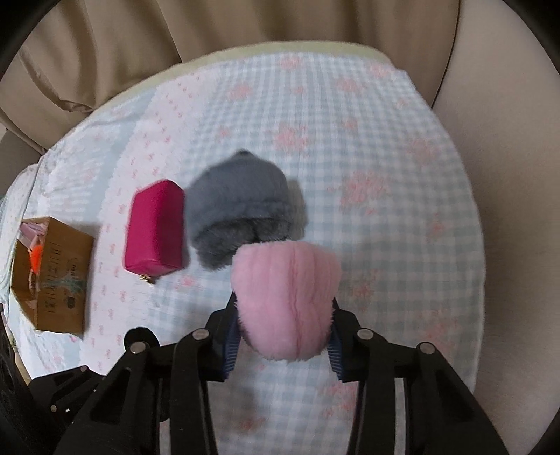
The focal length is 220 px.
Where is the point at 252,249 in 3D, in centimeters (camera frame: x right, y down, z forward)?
(-1.3, 0.5, 10.2)

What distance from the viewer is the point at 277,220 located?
0.529ft

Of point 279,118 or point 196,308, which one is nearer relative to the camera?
point 196,308

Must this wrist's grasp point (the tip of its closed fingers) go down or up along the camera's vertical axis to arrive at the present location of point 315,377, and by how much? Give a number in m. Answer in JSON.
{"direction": "down", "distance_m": 0.082}

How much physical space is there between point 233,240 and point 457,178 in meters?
0.253

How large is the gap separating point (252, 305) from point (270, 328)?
0.013 meters

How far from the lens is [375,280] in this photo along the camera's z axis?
0.171m

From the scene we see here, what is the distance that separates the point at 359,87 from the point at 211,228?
0.994ft

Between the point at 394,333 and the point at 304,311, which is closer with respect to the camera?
the point at 304,311

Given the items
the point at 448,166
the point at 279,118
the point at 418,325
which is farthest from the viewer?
the point at 279,118

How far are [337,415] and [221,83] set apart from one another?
495mm

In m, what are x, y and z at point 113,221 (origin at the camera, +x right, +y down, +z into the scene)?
(-0.251, -0.026, 0.250)

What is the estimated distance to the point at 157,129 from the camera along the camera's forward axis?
0.295m

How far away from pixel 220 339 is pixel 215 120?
0.296m

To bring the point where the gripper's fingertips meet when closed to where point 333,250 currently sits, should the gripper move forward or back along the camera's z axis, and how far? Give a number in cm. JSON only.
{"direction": "forward", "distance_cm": 5.8}

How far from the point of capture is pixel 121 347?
0.192 metres

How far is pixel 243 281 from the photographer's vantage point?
0.096 meters

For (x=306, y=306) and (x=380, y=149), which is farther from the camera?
(x=380, y=149)

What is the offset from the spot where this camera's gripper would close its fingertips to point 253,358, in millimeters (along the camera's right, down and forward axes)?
(-25, 70, 39)

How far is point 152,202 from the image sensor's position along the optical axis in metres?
0.194

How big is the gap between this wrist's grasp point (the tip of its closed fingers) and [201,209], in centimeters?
8.4

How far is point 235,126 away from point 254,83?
0.114 m

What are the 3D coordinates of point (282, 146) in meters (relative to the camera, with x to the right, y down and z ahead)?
(0.003, -0.108, 0.234)

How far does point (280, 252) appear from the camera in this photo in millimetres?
96

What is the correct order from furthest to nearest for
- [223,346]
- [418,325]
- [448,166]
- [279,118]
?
1. [279,118]
2. [448,166]
3. [418,325]
4. [223,346]

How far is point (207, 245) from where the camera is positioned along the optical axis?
0.496 ft

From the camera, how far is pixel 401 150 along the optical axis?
207mm
